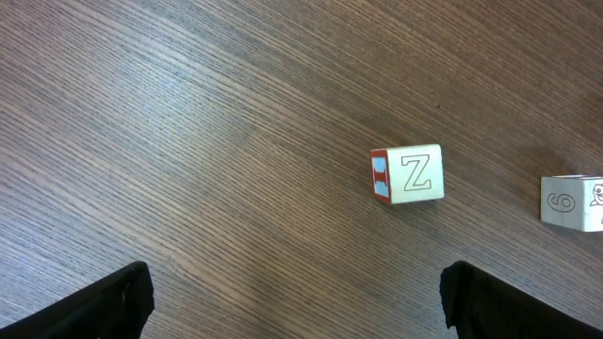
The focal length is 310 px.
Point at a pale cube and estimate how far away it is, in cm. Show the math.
Location: (407, 166)
Edges: (373, 177), (442, 171)
Span in pixels = sqrt((442 - 373)^2 + (177 - 171)^2) = 69 px
Real span ≈ 3.7 cm
Depth = focal length * real span / span in pixels = 310 * 3.7 / 69 = 16.6 cm
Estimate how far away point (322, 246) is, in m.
0.192
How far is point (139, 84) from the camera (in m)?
0.179
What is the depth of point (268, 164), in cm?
18.7
